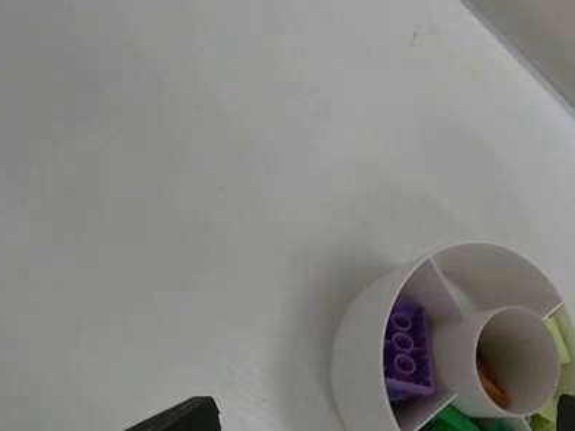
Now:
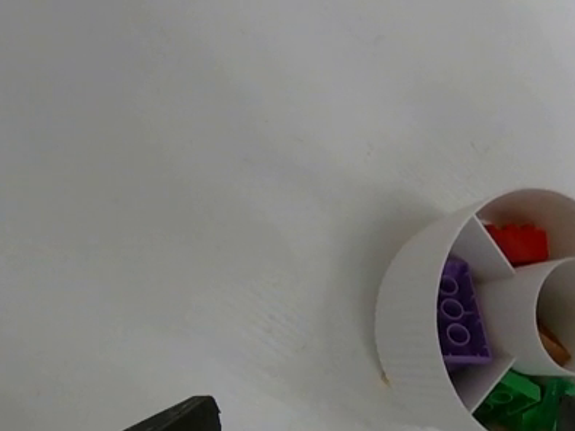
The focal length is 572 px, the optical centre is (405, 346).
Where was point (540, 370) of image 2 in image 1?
[480, 411]
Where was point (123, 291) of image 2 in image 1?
[86, 354]
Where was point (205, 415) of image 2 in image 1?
on the gripper
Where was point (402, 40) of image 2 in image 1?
[350, 108]
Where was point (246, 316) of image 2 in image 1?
[207, 372]
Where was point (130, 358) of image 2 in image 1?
[94, 418]
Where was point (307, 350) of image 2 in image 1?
[268, 401]
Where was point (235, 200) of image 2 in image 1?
[194, 263]
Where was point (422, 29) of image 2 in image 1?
[370, 98]
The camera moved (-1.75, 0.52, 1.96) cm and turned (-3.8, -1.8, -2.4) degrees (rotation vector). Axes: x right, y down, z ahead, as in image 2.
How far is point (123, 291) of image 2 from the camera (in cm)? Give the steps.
In image 1: (86, 354)
Lens distortion: small
Corrected for the turn = (86, 354) rotated by (3.8, 1.8, 2.4) degrees = (109, 303)
Disparity in x = 109 − 123 = -14 px
Pixels from centre = 109 − 405 = -296 px
Depth = (focal length × move right − pixels from centre × move ahead) ÷ disparity = (572 × (-1.75) − (-296) × 1.96) ÷ (-14) = (-1001 − (-580.16)) ÷ (-14) = -420.84 ÷ (-14) = 30.1 cm
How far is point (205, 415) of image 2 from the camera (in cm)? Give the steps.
In image 1: it moves with the camera, so can't triangulate
Depth ≈ 14.4 cm
